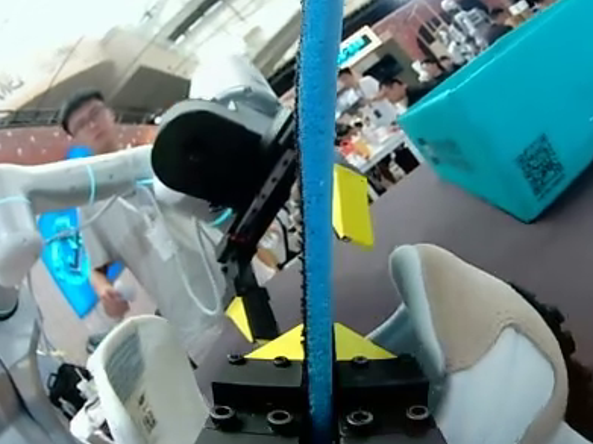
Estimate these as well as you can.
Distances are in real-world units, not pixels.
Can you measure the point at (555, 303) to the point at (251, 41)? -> ~7264 mm.
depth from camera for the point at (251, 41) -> ~6119 mm.
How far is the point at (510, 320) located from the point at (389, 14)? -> ~7451 mm.
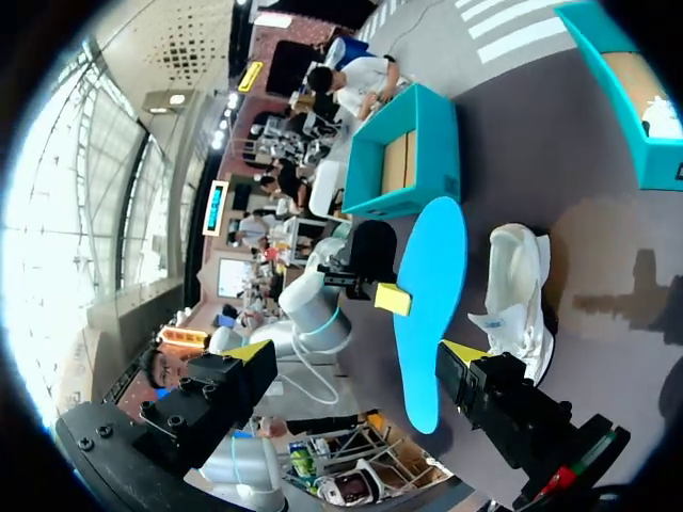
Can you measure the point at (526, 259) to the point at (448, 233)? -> ~219 mm.
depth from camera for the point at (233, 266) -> ~6311 mm.
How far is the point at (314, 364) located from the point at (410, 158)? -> ~989 mm.
